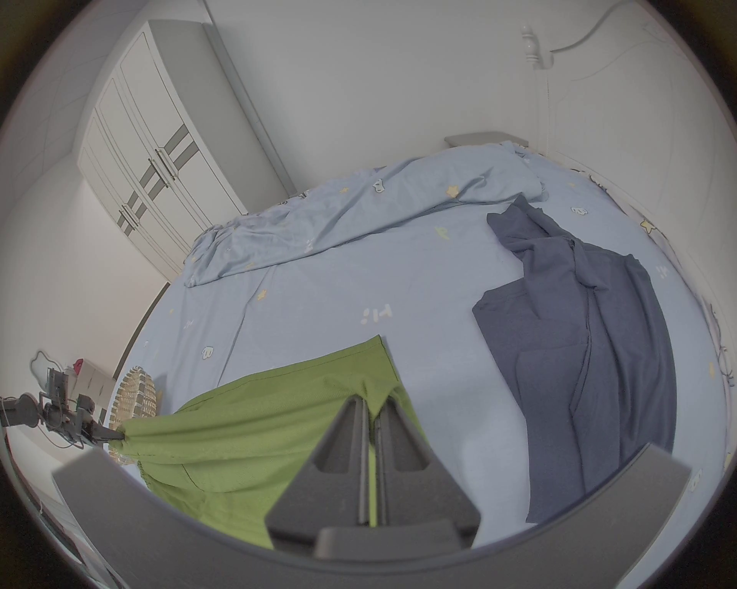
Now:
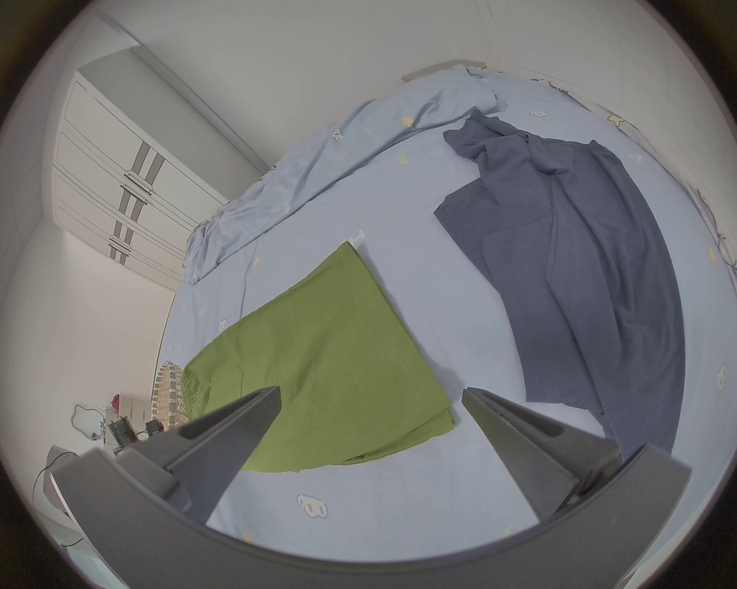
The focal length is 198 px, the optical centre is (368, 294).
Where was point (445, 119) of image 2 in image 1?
[490, 199]
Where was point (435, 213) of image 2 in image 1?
[473, 310]
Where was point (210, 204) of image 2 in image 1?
[229, 209]
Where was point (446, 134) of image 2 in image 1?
[490, 216]
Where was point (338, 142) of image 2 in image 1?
[377, 193]
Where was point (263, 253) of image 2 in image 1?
[271, 288]
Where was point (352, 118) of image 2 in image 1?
[396, 171]
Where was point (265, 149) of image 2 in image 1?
[297, 172]
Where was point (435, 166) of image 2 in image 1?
[475, 250]
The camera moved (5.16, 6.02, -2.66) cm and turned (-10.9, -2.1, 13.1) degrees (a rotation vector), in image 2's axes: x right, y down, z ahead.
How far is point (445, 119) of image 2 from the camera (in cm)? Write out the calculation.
Same point in image 1: (490, 199)
Lens distortion: too large to triangulate
Depth ≈ 36.3 cm
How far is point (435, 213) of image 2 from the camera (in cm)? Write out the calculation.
Same point in image 1: (473, 310)
Lens distortion: too large to triangulate
Depth ≈ 27.6 cm
